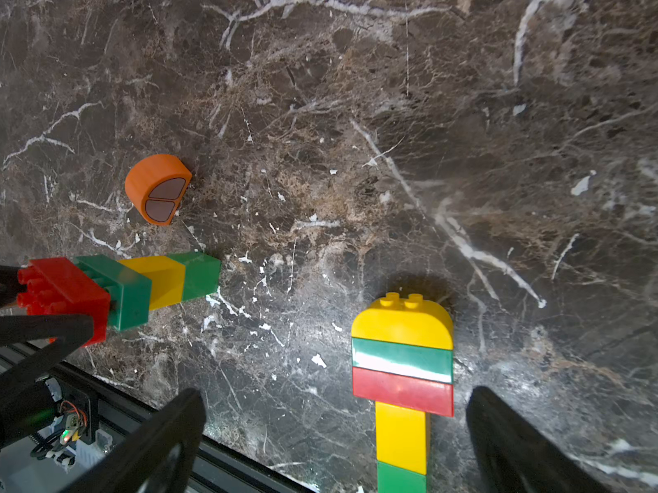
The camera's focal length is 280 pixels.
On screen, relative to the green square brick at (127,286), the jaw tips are lower.
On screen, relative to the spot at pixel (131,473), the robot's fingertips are higher.
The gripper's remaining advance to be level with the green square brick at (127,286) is 0.092 metres.
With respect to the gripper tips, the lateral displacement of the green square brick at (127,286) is 0.142 metres left.
